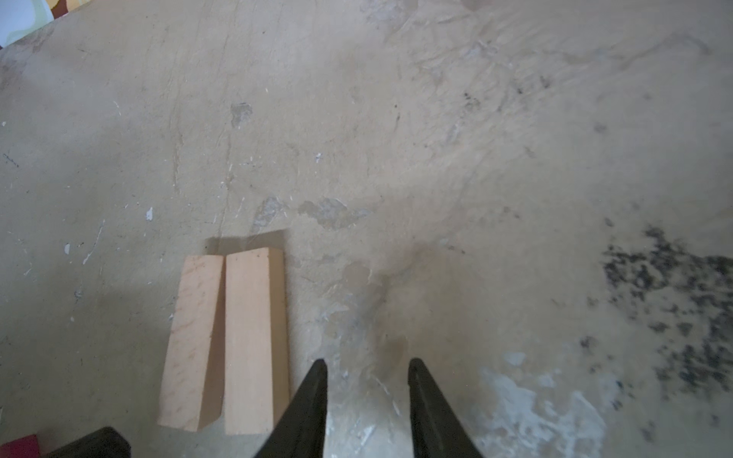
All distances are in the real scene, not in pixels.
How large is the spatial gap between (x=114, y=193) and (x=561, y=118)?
0.28m

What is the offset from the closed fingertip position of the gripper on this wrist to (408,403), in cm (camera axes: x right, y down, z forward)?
(1.9, 2.1, 1.8)

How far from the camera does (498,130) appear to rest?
5.04 inches

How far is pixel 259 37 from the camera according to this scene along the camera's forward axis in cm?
18.1

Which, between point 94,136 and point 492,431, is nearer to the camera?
point 492,431

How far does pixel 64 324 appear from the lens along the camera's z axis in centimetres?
16.6

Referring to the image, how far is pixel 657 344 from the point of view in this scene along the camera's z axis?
0.319 feet

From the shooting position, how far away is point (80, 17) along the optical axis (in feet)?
0.79

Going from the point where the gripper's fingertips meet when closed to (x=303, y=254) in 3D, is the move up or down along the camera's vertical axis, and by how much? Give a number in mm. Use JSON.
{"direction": "up", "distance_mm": 37}

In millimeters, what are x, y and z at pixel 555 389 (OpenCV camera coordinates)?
(75, 60, 101)

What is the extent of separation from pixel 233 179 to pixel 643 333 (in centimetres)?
20.8

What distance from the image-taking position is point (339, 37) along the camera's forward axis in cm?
16.4

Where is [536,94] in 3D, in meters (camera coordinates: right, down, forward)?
(0.085, -0.061, 0.127)

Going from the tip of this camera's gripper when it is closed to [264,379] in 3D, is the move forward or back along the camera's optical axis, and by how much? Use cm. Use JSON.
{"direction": "forward", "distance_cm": 2.0}

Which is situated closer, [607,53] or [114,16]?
[607,53]

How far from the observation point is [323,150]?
0.15 metres

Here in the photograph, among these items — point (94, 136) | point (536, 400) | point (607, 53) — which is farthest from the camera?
point (94, 136)

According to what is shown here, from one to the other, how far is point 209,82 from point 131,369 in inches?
7.00

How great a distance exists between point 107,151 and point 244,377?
0.643ft

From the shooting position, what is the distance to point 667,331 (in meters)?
0.10

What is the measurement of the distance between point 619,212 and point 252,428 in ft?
0.59

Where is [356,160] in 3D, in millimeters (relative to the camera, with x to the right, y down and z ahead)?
(-5, -35, 143)

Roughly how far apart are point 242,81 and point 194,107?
4.0 cm

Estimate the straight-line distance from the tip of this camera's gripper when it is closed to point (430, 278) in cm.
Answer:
5.0

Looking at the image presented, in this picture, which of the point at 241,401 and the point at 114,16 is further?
the point at 114,16

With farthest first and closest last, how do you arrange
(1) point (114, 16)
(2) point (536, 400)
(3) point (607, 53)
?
1. (1) point (114, 16)
2. (3) point (607, 53)
3. (2) point (536, 400)

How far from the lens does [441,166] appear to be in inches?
5.15
